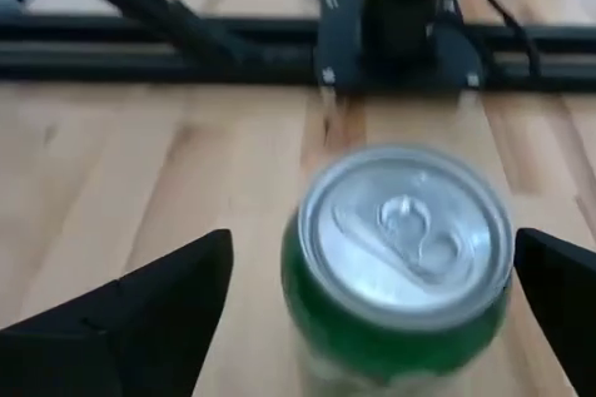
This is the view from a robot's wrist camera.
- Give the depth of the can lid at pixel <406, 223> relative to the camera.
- 10.5 cm
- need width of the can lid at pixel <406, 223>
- 5.3 cm
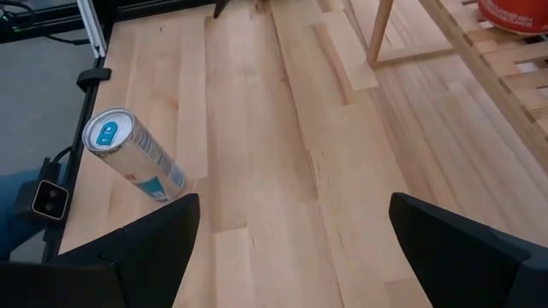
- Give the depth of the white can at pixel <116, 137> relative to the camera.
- 25.8 cm
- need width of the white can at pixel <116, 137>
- 5.0 cm
